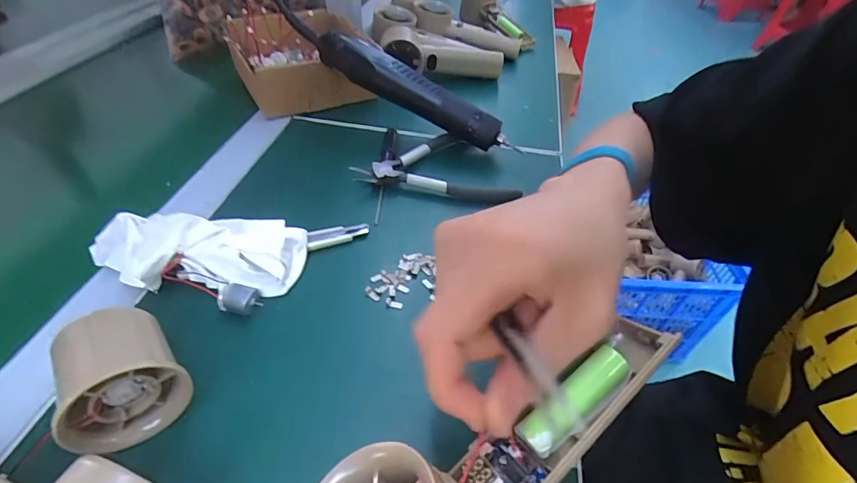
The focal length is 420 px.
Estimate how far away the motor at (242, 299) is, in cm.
28.6
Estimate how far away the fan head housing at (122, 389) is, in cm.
22.3
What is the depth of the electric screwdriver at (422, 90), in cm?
42.6
